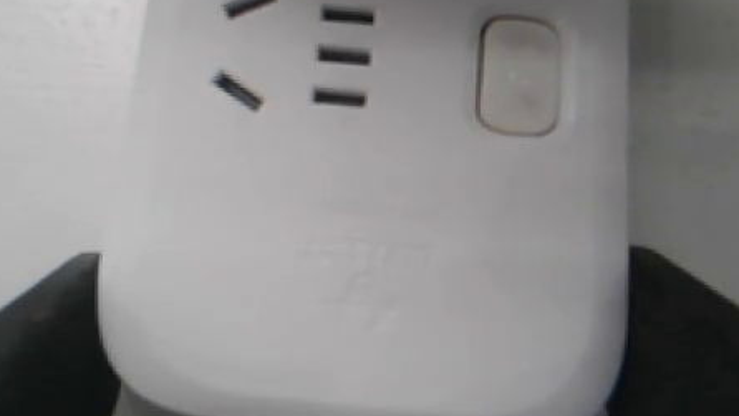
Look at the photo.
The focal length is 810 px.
After a horizontal flip of the picture, would the switch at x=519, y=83 sit further to the right or left than the power strip?
left

Viewing this photo on a small screen that starts at the top and scrolls down, which of the power strip or the switch comes into view first?
the switch

Quick one: tapping the switch to move it farther from the power strip. left or right side, as seen in the image?
left

Rotate this image 180 degrees: would the power strip then appear higher than the switch?
yes

